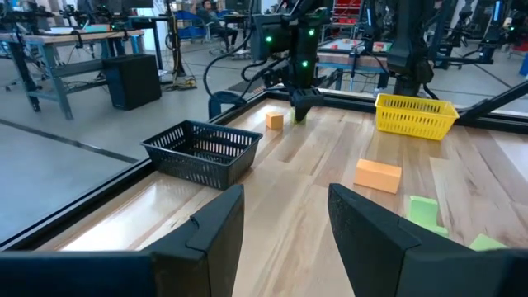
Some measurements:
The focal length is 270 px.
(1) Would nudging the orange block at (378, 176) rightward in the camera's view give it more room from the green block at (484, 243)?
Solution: No
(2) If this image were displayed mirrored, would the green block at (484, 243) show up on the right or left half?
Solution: Left
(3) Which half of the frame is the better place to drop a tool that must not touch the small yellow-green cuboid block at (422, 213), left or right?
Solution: Left
